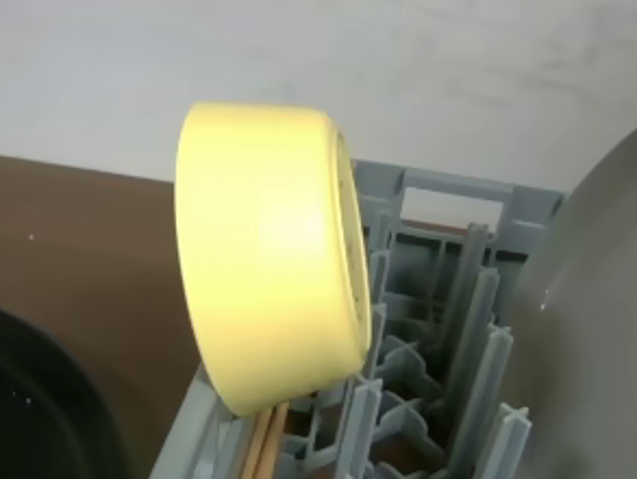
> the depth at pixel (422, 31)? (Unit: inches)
About 22.5 inches.
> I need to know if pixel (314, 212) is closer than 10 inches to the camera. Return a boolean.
True
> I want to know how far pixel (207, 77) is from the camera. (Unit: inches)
I'd estimate 23.6 inches.
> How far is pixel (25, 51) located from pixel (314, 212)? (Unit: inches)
It's about 19.8 inches.
